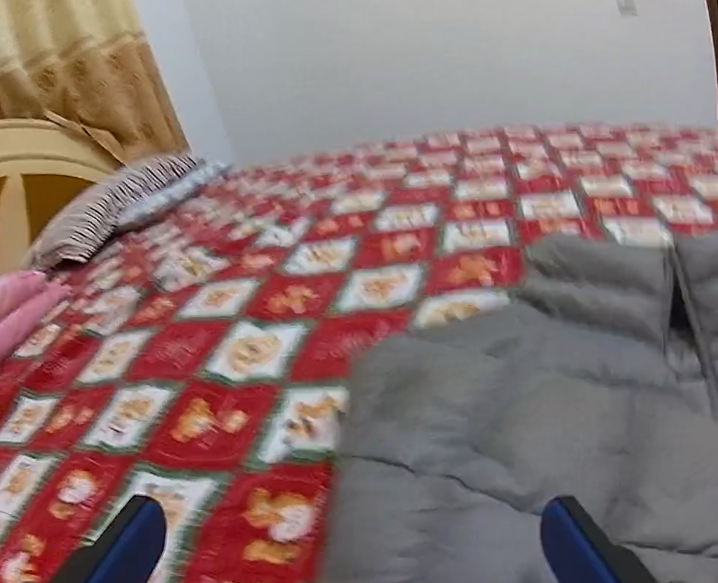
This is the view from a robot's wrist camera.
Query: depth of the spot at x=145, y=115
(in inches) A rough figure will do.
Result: 62 in
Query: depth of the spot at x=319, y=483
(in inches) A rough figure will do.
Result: 10 in
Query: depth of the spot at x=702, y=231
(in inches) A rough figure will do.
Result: 17 in
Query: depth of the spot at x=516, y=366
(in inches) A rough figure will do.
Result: 10 in
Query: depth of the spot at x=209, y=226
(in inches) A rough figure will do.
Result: 35 in
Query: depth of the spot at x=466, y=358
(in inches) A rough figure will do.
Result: 11 in
